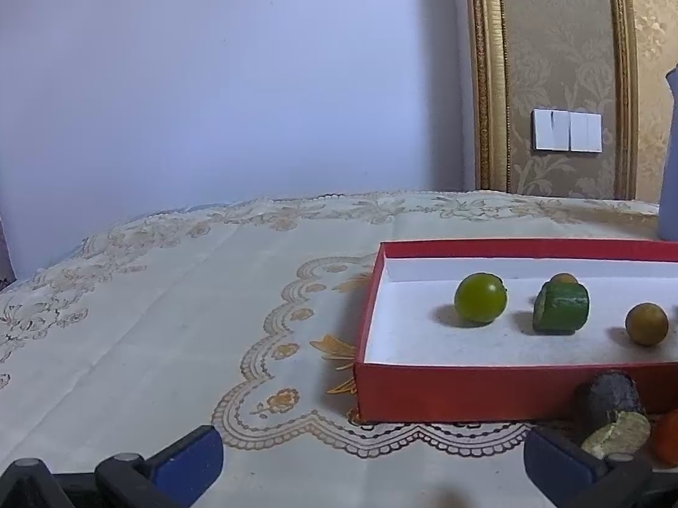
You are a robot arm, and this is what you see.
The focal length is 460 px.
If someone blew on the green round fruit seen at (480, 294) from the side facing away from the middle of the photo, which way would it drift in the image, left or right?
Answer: left
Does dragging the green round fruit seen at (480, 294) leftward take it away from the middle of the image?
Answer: no
